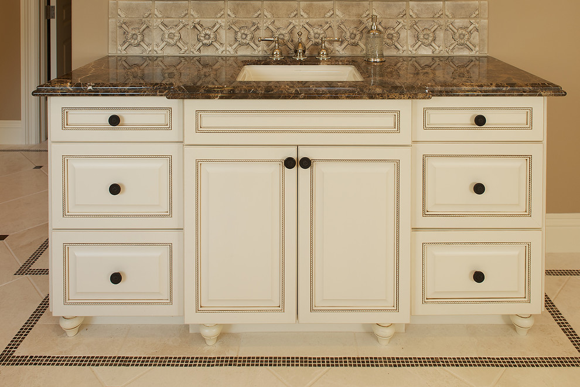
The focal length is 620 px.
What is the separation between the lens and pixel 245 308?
6.37 ft

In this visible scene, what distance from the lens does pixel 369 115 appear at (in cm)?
182

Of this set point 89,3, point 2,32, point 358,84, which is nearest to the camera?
point 358,84

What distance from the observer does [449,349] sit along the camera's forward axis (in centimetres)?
198

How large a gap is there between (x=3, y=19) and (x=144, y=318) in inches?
140

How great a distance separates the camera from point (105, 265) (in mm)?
1956

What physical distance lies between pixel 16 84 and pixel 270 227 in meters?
3.70

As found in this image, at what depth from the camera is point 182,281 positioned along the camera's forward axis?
1962mm

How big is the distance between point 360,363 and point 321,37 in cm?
126

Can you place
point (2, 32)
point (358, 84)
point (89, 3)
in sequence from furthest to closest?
point (2, 32) > point (89, 3) > point (358, 84)

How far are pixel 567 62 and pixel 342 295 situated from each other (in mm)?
1418

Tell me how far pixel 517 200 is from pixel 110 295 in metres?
1.32

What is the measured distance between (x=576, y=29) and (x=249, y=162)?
1538 millimetres

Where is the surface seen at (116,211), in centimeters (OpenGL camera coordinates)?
(-54, -6, -193)

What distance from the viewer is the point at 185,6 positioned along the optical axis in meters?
2.44

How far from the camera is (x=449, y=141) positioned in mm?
1881

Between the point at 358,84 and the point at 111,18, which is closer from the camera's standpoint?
the point at 358,84

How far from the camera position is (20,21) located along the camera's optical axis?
4.68 metres

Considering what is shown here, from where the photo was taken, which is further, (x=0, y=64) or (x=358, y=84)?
(x=0, y=64)

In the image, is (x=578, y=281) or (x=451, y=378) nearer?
(x=451, y=378)

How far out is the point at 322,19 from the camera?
244 centimetres

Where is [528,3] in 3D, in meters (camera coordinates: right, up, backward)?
(0.95, 0.76, -2.46)

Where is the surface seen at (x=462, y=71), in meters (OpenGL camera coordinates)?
(0.58, 0.41, -2.06)
